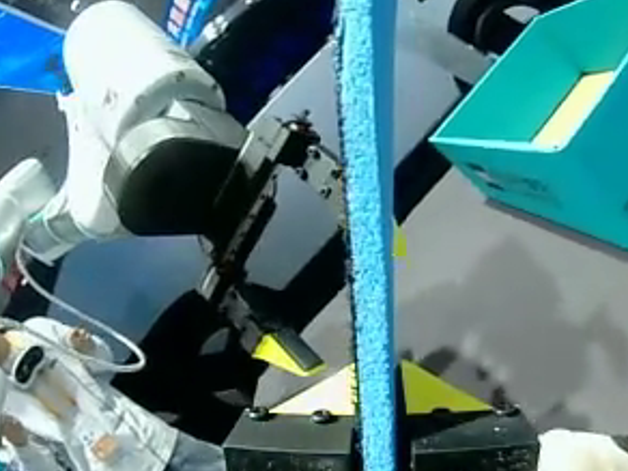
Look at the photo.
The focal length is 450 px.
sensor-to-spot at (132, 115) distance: 29.8 centimetres
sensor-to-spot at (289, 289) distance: 277.9 centimetres
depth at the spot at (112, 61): 31.7 centimetres
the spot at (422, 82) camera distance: 253.4 centimetres
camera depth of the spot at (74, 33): 36.2 centimetres
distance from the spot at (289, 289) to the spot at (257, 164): 254.4 centimetres
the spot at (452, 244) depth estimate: 70.2 centimetres
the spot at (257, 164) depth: 26.4 centimetres
